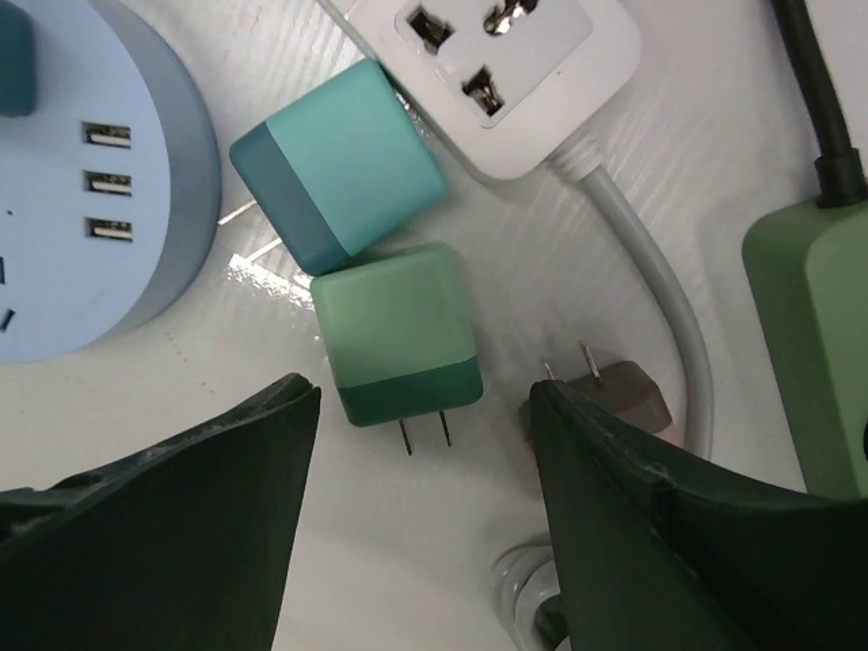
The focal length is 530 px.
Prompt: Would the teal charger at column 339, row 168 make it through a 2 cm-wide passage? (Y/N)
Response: N

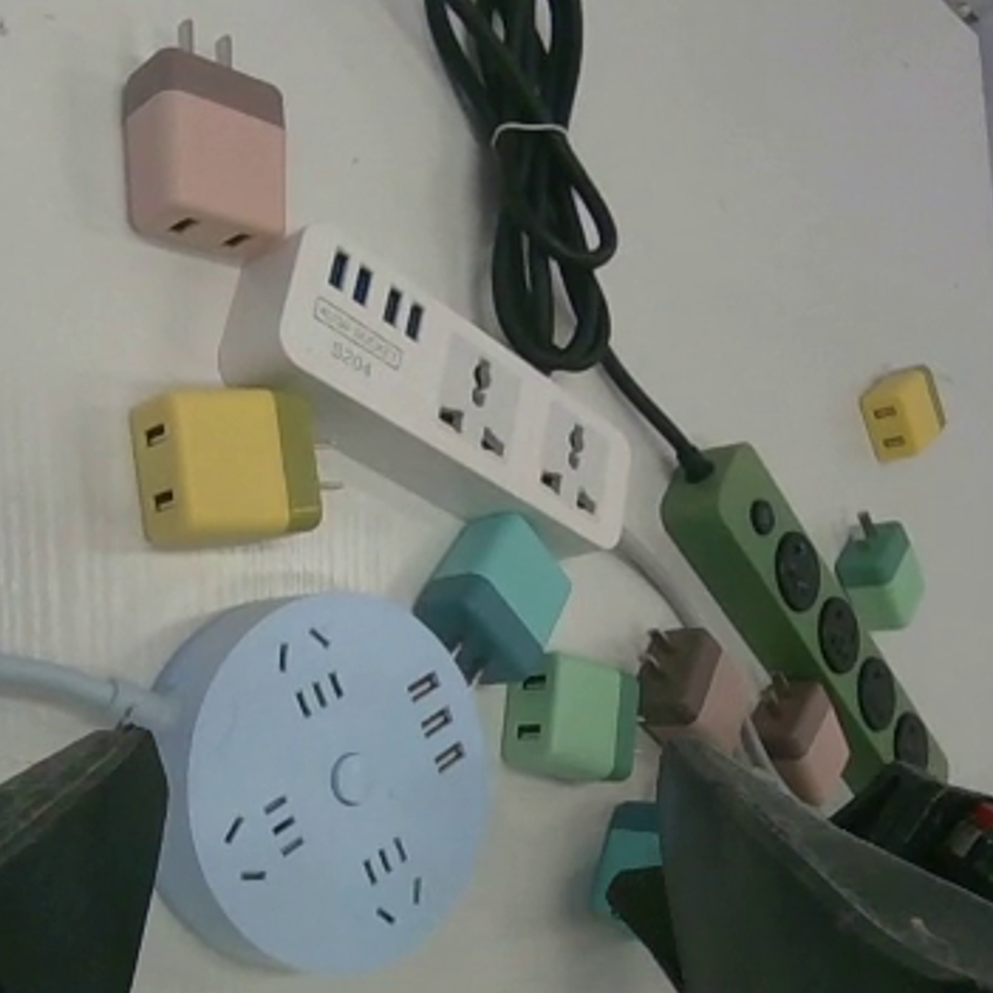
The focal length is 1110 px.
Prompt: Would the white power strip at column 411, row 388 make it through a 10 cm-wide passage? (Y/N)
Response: Y

